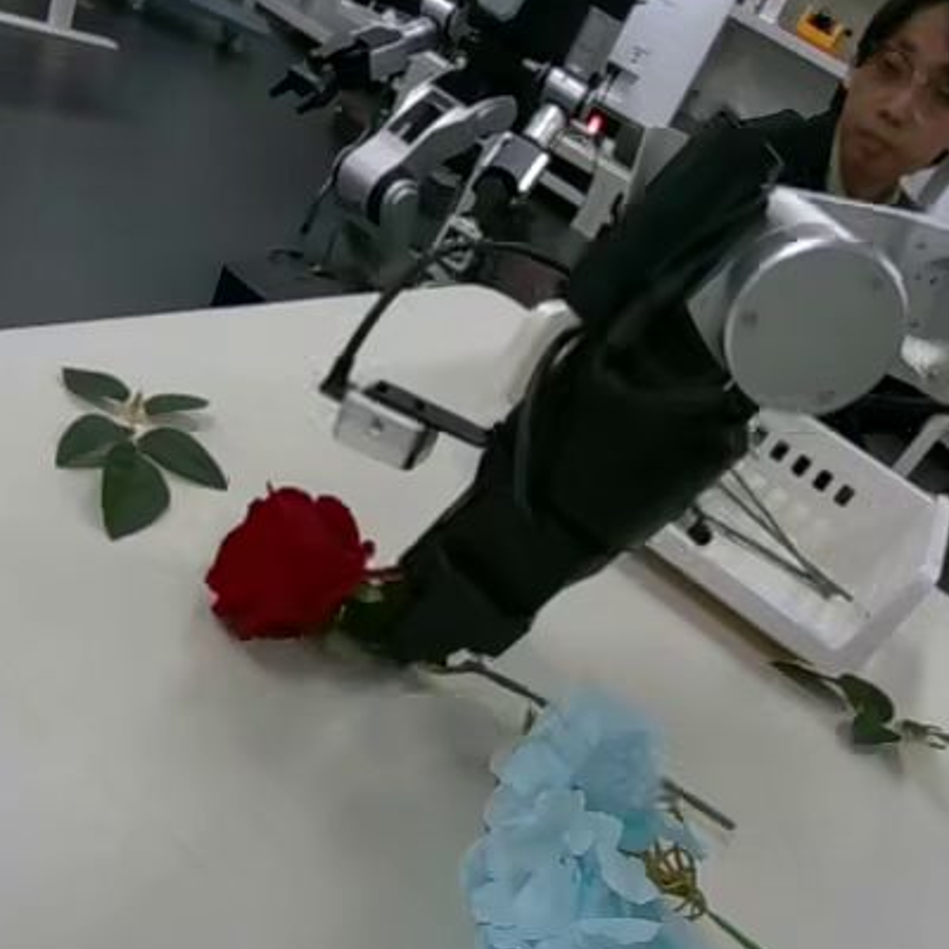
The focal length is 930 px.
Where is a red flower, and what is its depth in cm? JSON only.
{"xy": [290, 561], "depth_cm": 44.0}
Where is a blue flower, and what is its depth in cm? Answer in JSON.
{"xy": [553, 886], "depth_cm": 37.6}
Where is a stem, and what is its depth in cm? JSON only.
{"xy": [743, 940], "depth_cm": 45.0}
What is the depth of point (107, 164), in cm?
314.5
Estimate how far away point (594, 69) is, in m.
2.092
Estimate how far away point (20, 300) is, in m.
2.229
